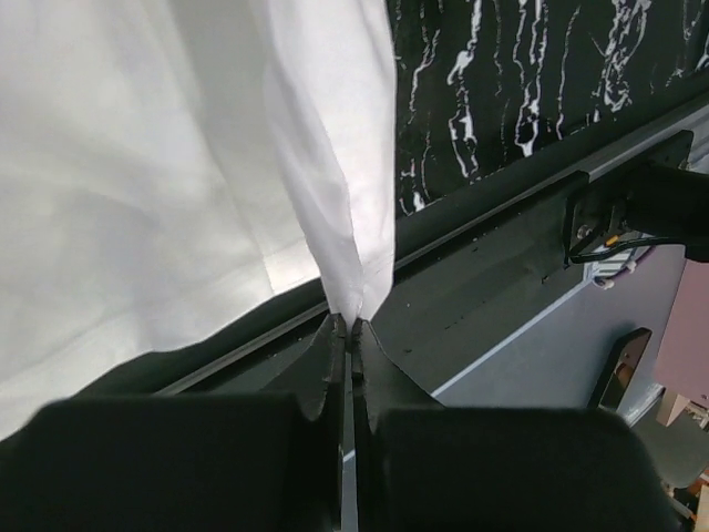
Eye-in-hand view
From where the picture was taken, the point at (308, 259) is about 9.3 in away.
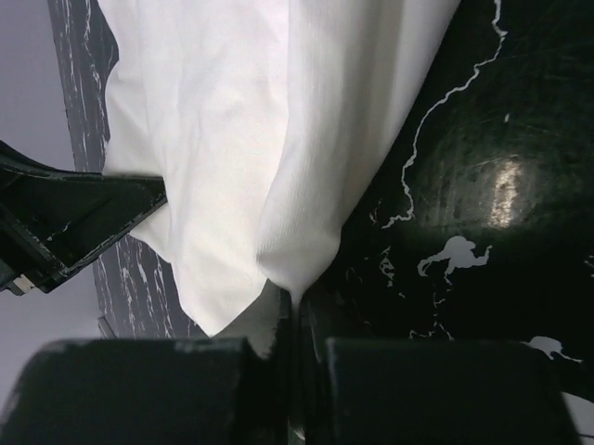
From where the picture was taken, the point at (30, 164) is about 9.0 in away.
